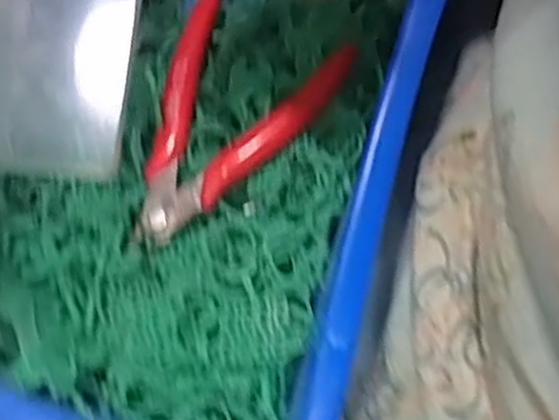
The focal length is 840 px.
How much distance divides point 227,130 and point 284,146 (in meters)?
0.028

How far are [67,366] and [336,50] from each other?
17.5cm

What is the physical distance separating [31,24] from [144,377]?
0.500 feet

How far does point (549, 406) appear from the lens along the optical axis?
0.265 metres

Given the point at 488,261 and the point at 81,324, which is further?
the point at 81,324

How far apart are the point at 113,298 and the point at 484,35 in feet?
0.647

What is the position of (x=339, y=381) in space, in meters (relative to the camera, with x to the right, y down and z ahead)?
(0.022, 0.063, 0.311)

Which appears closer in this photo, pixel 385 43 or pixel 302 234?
pixel 302 234

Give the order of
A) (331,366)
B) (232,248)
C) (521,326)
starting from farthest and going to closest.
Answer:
(232,248)
(331,366)
(521,326)

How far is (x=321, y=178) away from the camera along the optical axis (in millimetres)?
348

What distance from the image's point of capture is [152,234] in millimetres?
342

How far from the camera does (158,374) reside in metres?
0.332

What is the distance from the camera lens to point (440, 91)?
1.226 ft

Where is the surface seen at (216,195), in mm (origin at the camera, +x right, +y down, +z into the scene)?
(-26, -6, 345)

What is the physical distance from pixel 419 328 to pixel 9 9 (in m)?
0.186

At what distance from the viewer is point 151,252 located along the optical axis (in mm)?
342

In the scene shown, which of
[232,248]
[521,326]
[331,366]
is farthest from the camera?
[232,248]

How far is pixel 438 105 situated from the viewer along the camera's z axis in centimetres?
37.2

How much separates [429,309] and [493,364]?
3.3 cm

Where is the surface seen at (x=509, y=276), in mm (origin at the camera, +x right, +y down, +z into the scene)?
(78, 23, 288)

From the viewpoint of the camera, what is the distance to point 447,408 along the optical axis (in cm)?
31.5

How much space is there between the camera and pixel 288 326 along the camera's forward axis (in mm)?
326
